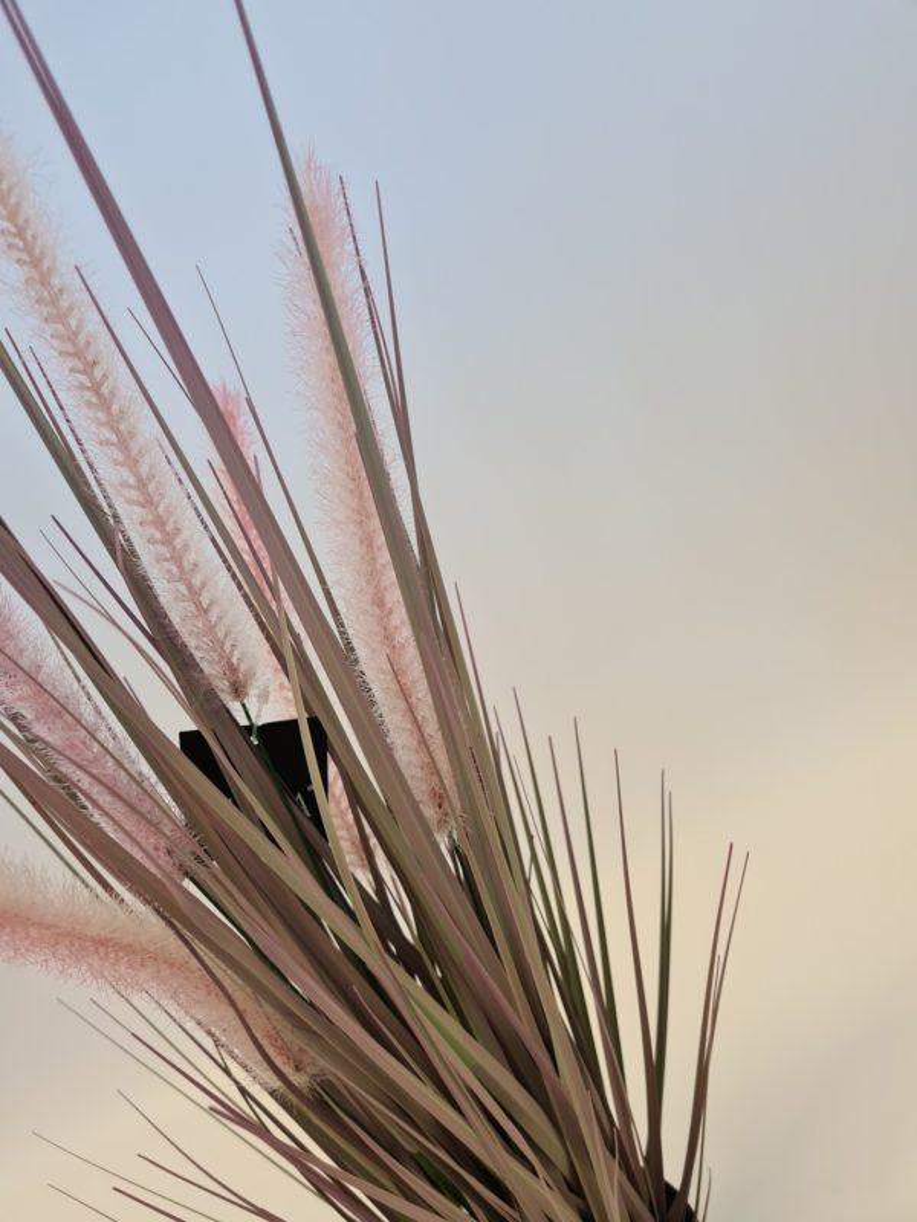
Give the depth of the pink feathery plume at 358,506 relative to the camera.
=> Approximately 0.512 m
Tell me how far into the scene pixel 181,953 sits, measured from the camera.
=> Approximately 0.487 m
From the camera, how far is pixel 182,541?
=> Approximately 0.496 m
